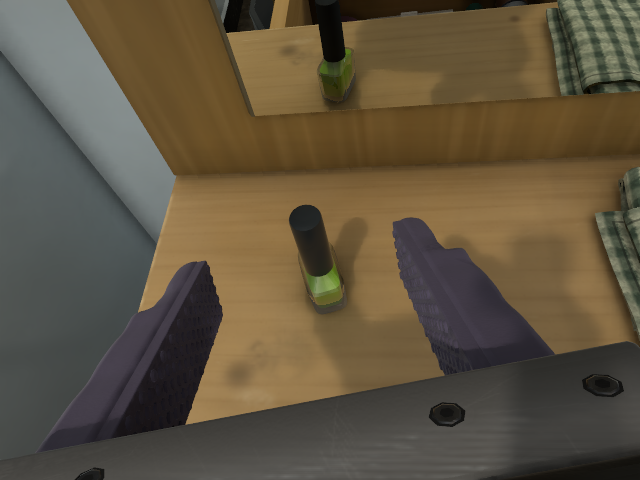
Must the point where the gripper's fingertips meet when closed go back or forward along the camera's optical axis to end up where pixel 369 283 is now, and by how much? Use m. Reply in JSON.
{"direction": "forward", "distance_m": 0.116}

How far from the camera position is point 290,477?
0.200 feet

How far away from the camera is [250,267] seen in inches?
12.61

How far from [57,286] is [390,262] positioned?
609mm

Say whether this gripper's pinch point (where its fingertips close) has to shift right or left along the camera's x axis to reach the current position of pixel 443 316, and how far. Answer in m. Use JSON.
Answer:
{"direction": "right", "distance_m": 0.034}

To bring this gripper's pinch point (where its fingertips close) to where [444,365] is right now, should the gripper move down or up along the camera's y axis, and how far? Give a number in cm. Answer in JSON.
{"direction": "down", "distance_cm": 2.0}

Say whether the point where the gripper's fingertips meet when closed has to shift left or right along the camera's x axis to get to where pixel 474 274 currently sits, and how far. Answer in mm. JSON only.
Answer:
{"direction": "right", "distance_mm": 45}

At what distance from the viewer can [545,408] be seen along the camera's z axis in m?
0.063

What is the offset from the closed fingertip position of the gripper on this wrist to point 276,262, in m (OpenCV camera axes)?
(-0.023, 0.003, 0.134)

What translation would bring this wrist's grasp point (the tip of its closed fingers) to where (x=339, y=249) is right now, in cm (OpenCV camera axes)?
(1.8, -0.5, 13.2)

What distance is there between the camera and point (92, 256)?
81.2 cm

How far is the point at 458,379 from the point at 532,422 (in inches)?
0.49

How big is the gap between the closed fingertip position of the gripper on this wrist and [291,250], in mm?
138

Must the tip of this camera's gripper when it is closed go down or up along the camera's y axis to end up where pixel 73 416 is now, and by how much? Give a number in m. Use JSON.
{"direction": "down", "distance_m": 0.026}

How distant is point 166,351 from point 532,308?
22.0 cm

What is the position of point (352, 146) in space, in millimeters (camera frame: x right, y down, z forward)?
(22, -63, 331)

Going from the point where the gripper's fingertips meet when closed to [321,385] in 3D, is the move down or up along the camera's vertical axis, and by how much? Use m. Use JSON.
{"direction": "down", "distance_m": 0.070}

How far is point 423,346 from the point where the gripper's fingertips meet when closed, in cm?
12.1

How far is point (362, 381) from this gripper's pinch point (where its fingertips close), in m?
0.112

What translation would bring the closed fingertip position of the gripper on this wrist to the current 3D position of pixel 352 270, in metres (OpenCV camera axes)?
(0.026, 0.008, 0.123)
